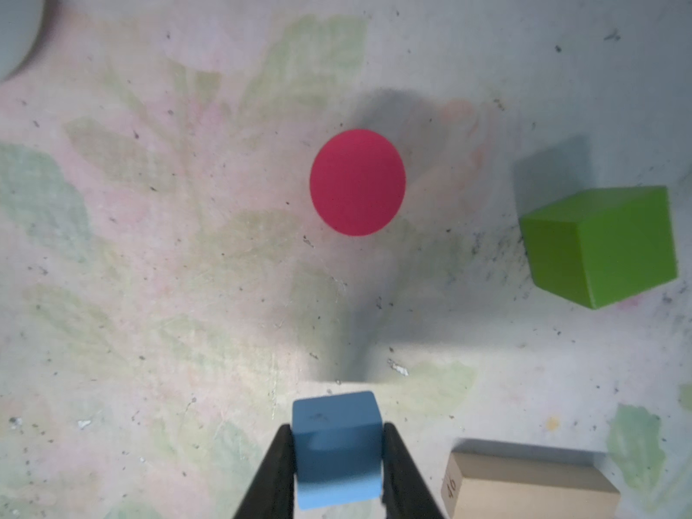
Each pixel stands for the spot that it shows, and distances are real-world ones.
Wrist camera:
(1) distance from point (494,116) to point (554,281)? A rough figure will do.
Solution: 6cm
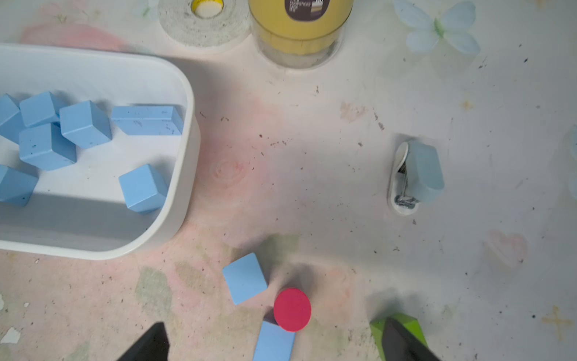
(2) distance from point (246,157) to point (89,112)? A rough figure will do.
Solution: 16cm
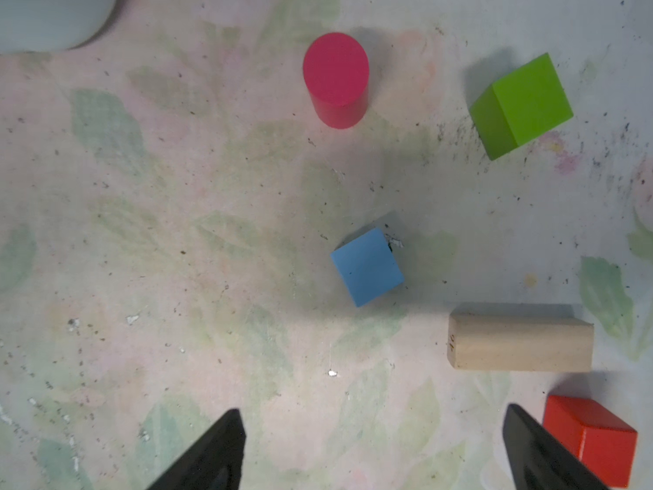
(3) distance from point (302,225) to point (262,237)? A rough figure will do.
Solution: 2cm
